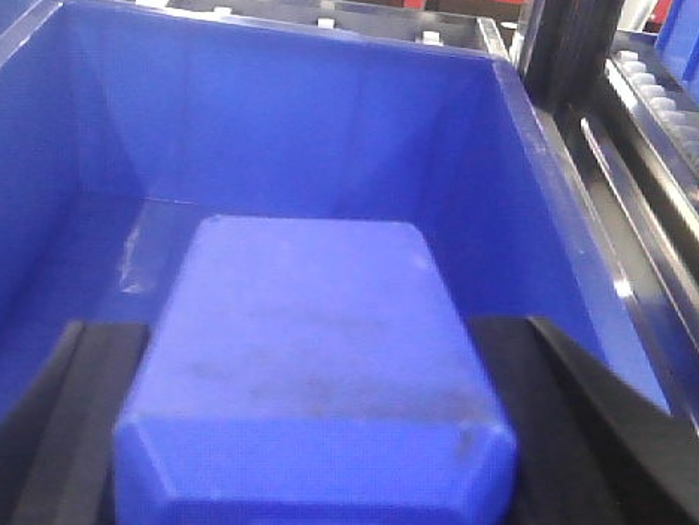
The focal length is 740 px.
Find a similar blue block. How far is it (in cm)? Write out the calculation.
Location: (311, 410)
Endpoints: (135, 384), (490, 384)
Apparent size = 490 − 135 = 355 px
Real size ≈ 3.9 cm
Depth = focal length × real size ÷ apparent size = 740 × 3.9 ÷ 355 = 8.1 cm
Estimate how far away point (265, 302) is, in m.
0.10
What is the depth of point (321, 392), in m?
0.08
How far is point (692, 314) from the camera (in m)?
0.62
